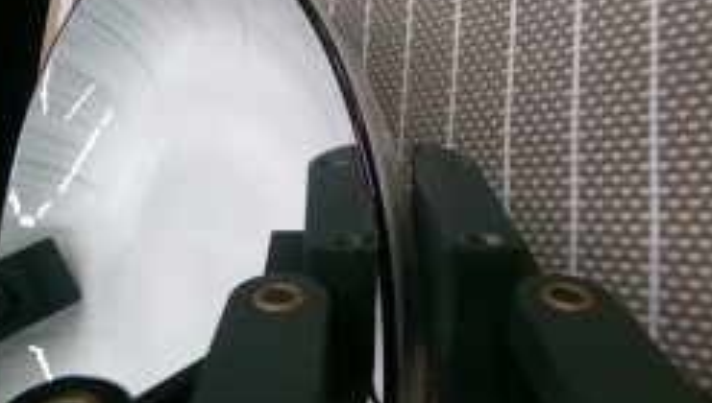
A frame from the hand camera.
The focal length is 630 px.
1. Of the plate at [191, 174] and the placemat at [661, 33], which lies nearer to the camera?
It's the placemat.
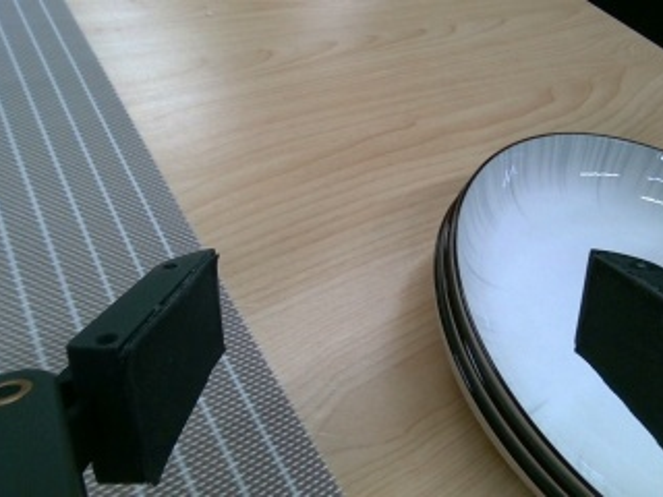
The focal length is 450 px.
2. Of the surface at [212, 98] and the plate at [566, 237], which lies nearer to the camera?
It's the plate at [566, 237].
